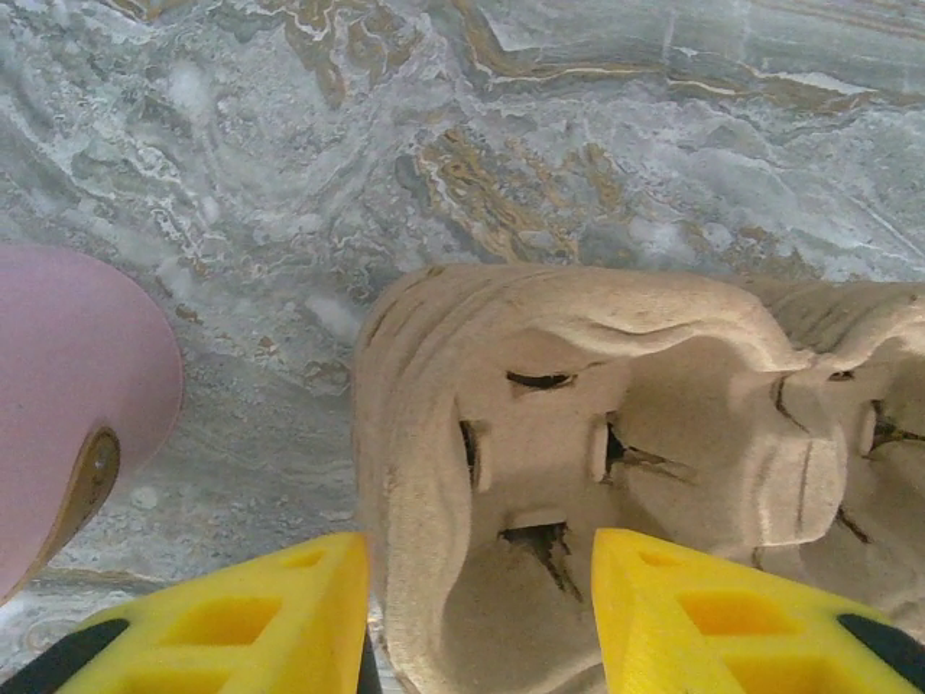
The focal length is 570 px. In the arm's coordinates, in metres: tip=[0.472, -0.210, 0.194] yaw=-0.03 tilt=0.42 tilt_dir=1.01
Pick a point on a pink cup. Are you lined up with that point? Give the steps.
Pink cup: pixel (72, 392)
Going straight down, the gripper lands at: (455, 515)
Error right in the picture ≈ -0.094 m
Error up in the picture ≈ 0.018 m
Picture right, in the arm's axes = (cos(yaw), sin(yaw)) = (cos(-0.03), sin(-0.03)) = (1.000, -0.030)
Picture up, in the arm's axes = (-sin(yaw), cos(yaw)) = (0.030, 1.000)
Move = error right · picture right + error up · picture up = -0.094 · (1.000, -0.030) + 0.018 · (0.030, 1.000) = (-0.093, 0.021) m
Target = tip + move = (0.472, -0.210) + (-0.093, 0.021) = (0.379, -0.189) m
Length of the move = √((-0.093)² + 0.021²) = 0.095 m
Lined up (within 0.02 m)? 0.095 ≥ 0.02, so no
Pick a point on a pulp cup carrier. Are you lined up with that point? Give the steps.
Pulp cup carrier: pixel (607, 435)
Going straight down, the gripper lands at: (455, 515)
Error right in the picture ≈ 0.054 m
Error up in the picture ≈ 0.002 m
Picture right, in the arm's axes = (cos(yaw), sin(yaw)) = (cos(-0.03), sin(-0.03)) = (1.000, -0.030)
Picture up, in the arm's axes = (-sin(yaw), cos(yaw)) = (0.030, 1.000)
Move = error right · picture right + error up · picture up = 0.054 · (1.000, -0.030) + 0.002 · (0.030, 1.000) = (0.054, 0.000) m
Target = tip + move = (0.472, -0.210) + (0.054, 0.000) = (0.526, -0.210) m
Length of the move = √(0.054² + 0.000²) = 0.054 m
Lined up (within 0.02 m)? 0.054 ≥ 0.02, so no
